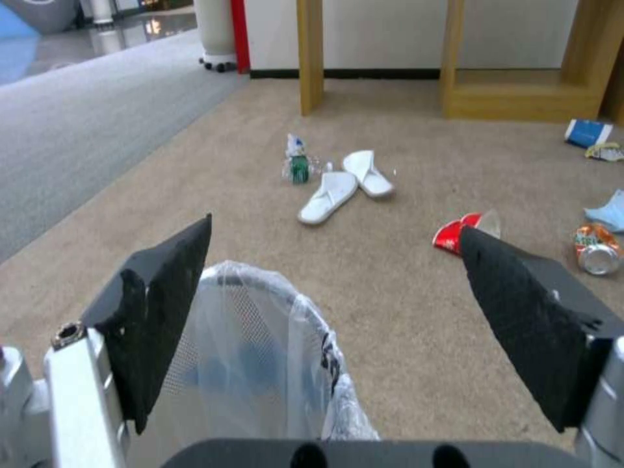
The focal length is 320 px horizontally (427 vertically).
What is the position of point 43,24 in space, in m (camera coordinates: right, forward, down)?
(-4.283, 4.894, -2.500)

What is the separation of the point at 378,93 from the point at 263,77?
0.822m

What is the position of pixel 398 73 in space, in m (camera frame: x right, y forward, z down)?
(0.502, 1.884, -0.730)

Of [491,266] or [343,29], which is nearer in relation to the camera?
[491,266]

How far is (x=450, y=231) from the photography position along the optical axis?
0.752m

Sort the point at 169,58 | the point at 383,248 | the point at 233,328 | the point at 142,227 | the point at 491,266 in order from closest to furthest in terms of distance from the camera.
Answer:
the point at 491,266
the point at 233,328
the point at 383,248
the point at 142,227
the point at 169,58

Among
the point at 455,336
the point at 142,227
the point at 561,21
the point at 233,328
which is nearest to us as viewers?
the point at 233,328

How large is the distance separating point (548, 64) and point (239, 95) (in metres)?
1.689

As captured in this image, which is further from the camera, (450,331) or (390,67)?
(390,67)

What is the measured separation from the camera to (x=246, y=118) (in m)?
1.533

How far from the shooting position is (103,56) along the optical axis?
3269mm

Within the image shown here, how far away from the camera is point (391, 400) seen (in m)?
0.500

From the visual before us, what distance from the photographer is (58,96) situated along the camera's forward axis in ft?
7.009

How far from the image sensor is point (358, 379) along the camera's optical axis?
529 mm

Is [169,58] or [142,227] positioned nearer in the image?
[142,227]

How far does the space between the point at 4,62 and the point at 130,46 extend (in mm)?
1176

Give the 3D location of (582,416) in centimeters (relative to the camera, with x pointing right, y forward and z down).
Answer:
(7.0, 8.2, 3.5)

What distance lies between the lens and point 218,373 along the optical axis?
344 millimetres

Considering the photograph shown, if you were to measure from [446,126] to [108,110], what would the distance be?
5.983 feet

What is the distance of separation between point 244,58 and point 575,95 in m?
1.873

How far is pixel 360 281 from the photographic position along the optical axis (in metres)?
0.694

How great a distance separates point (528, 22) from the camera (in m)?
1.620

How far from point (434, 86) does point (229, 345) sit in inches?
67.68
